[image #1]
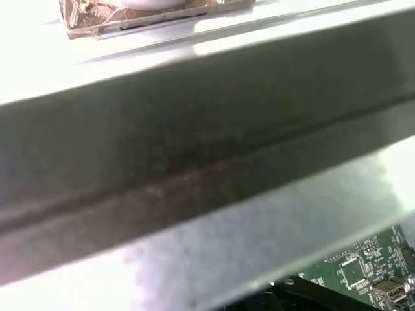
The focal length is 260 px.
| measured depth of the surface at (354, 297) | 177 mm |
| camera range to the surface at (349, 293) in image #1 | 176 mm |
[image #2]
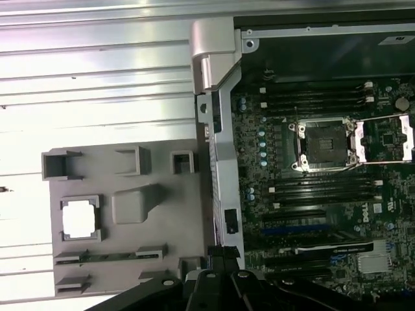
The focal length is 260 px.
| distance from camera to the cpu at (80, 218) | 347 mm |
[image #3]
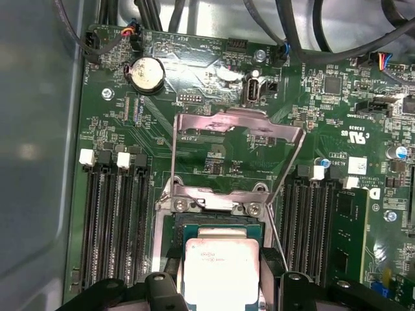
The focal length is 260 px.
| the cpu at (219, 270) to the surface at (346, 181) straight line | 92 mm |
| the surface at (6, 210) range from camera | 105 mm |
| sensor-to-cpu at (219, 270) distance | 144 mm |
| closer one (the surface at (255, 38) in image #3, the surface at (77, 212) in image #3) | the surface at (77, 212) in image #3 |
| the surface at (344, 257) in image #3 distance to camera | 153 mm |
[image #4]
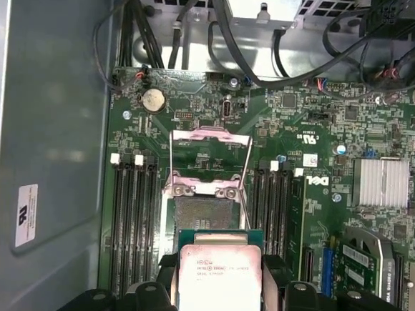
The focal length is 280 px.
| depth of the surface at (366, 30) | 212 mm |
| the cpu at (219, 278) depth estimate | 143 mm |
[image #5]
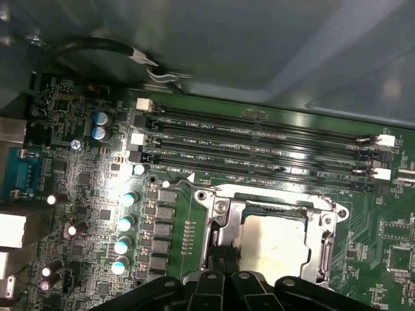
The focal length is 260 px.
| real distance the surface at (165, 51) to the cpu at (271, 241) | 126 mm |
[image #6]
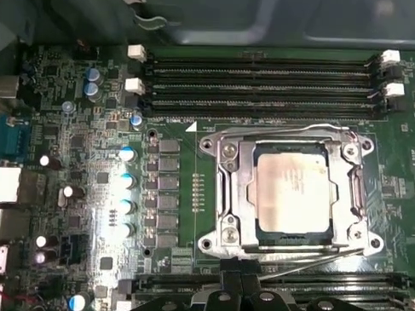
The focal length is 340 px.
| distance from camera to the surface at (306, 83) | 201 mm |
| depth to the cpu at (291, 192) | 186 mm |
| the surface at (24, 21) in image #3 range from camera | 106 mm |
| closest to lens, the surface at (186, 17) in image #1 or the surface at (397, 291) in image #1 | the surface at (397, 291) in image #1 |
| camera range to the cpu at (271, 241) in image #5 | 161 mm |
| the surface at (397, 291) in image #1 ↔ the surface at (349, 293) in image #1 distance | 30 mm |
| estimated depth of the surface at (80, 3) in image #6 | 171 mm |
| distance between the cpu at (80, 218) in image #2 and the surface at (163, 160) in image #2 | 137 mm |
